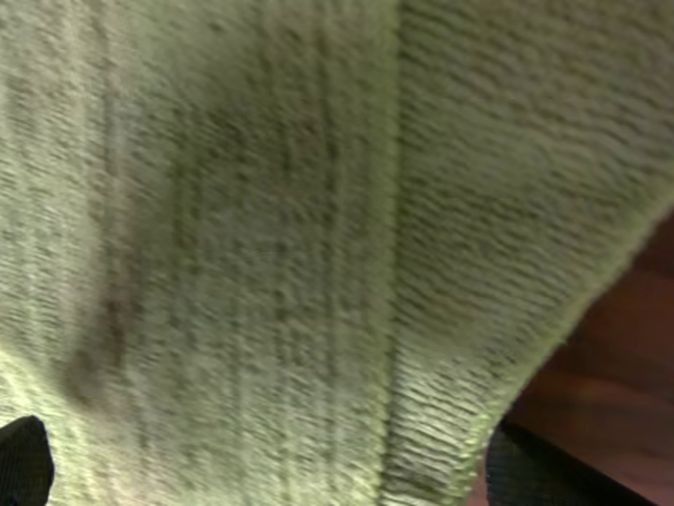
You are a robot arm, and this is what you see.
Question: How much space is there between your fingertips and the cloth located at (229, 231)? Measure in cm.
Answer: 4.4

